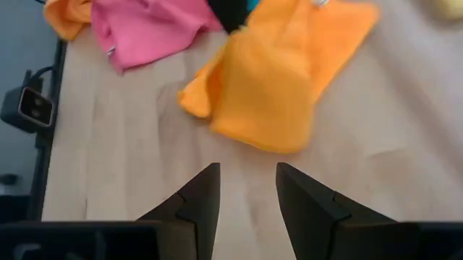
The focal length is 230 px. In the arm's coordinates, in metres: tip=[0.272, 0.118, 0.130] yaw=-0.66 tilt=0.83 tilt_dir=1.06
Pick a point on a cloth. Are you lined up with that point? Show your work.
Cloth: pixel (278, 87)
Going straight down, the gripper lands at: (264, 212)
Error right in the image ≈ 0.021 m
Error up in the image ≈ 0.090 m
Image right, in the arm's axes = (cos(yaw), sin(yaw)) = (cos(-0.66), sin(-0.66)) = (0.790, -0.613)
Image up, in the arm's axes = (-sin(yaw), cos(yaw)) = (0.613, 0.790)
Move = error right × image right + error up × image up = 0.021 × (0.790, -0.613) + 0.090 × (0.613, 0.790) = (0.072, 0.058) m
Goal = tip + move = (0.272, 0.118) + (0.072, 0.058) = (0.344, 0.176) m
Length of the move = √(0.072² + 0.058²) = 0.092 m
Lined up (within 0.02 m)? 0.092 ≥ 0.02, so no
